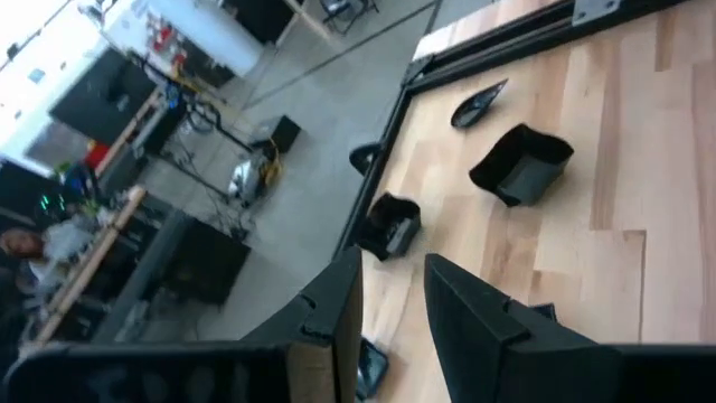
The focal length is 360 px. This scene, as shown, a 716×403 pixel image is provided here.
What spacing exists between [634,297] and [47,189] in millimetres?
4421

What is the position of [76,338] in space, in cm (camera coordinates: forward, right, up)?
(239.1, -189.9, -89.4)

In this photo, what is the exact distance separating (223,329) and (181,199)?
166.9cm

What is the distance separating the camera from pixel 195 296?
8.499 feet

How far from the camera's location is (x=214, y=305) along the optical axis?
9.112 feet

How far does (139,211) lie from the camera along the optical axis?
273.8 cm

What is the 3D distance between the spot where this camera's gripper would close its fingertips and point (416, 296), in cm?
33.9

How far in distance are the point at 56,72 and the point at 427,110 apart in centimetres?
495.5

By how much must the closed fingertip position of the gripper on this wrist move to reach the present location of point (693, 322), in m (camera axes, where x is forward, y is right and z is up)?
(0.145, 0.225, -0.065)

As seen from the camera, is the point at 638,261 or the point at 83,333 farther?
the point at 83,333

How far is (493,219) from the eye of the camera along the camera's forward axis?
413 millimetres

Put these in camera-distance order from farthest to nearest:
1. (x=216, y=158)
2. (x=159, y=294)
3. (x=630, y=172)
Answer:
(x=216, y=158) → (x=159, y=294) → (x=630, y=172)

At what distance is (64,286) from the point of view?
2.43m

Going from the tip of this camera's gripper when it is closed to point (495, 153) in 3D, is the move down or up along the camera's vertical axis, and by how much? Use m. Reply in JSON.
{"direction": "up", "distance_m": 0.078}

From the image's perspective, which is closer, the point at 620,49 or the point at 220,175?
the point at 620,49

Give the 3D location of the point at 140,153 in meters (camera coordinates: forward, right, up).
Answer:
(3.015, -1.851, 0.426)

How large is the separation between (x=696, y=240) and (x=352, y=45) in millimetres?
3920

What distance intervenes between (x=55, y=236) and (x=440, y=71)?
3625 millimetres

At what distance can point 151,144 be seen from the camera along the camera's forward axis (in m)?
3.00

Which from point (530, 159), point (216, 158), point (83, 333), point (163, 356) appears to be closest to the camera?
point (163, 356)

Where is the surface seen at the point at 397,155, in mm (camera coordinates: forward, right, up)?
(609, 61, 83)

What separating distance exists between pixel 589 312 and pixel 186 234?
2683 mm

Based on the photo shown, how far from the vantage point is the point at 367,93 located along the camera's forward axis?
9.716 ft

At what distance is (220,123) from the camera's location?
328.7 centimetres

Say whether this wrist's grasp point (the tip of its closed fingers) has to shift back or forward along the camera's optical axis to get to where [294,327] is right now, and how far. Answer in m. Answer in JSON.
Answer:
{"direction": "back", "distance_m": 0.046}

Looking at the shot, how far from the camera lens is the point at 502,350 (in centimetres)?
6.1

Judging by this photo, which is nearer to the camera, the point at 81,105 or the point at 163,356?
the point at 163,356
